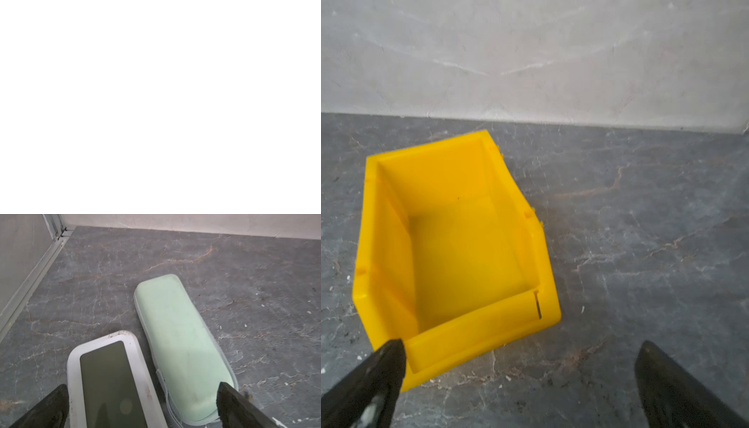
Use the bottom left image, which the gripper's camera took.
Operator: How far do the arm's fingertips sit from the green case @ (179, 344) in inches? Just the number.
Robot: 3.3
